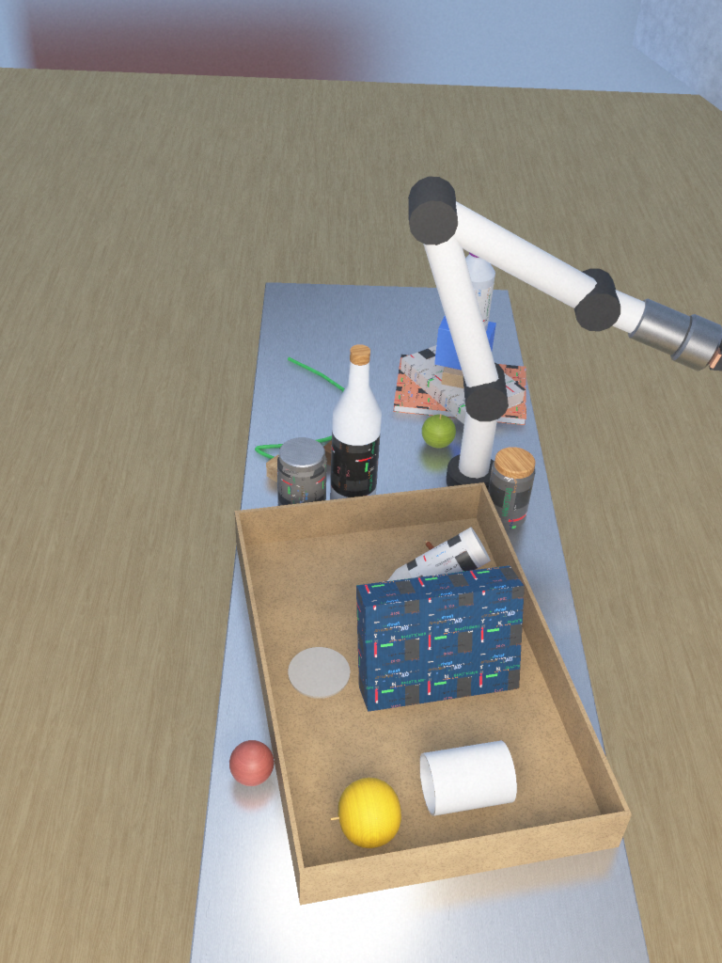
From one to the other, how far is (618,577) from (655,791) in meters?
0.679

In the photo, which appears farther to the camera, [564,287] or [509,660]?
[564,287]

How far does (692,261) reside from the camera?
431.0cm

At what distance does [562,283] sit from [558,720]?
2.064 feet

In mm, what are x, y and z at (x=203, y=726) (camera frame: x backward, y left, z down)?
(-2537, 378, 589)

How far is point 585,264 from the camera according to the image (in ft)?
13.964

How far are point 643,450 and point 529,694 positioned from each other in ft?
6.787

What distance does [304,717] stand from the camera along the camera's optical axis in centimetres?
142.7

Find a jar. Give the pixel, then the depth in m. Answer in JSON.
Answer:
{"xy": [301, 472], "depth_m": 1.640}

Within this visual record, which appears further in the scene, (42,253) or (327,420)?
(42,253)

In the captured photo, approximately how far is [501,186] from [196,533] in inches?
99.16

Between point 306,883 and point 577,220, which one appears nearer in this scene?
point 306,883

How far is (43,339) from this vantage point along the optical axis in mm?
3710

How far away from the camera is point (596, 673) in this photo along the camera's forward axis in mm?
2707

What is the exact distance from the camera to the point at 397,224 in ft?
14.572

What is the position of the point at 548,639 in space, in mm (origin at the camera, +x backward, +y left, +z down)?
(-1457, -259, 219)

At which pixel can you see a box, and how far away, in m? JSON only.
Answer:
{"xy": [439, 637], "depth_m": 1.393}

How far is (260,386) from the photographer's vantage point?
6.503 feet

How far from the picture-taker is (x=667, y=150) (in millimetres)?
5103
